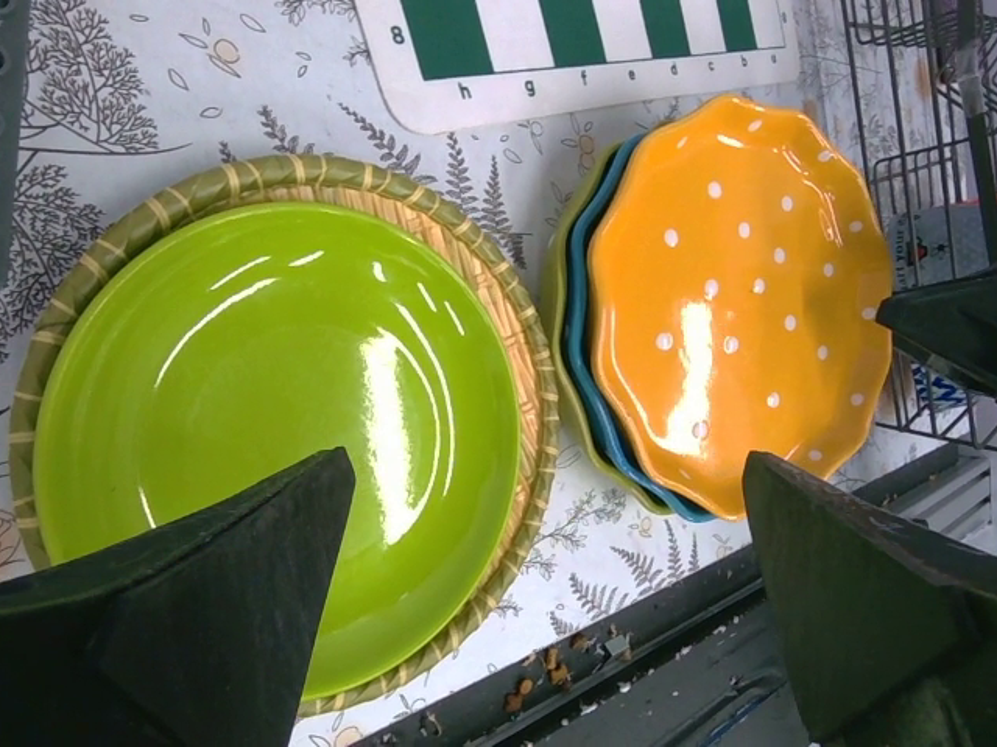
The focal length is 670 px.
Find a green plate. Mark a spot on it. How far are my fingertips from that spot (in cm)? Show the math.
Where the fingertips would meet: at (543, 465), depth ~ 14.9 cm
Green plate: at (285, 338), depth ~ 20.9 cm
Ahead = object depth - fingertip depth = 20.9 - 14.9 = 6.0 cm
Right of the fingertips ~ -8.2 cm
Down from the fingertips ~ -3.2 cm
Straight-line distance = sqrt(ahead**2 + right**2 + down**2) = sqrt(6.0**2 + (-8.2)**2 + (-3.2)**2) = 10.7 cm
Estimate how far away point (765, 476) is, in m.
0.132
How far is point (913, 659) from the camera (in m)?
0.078
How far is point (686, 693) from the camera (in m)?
0.372
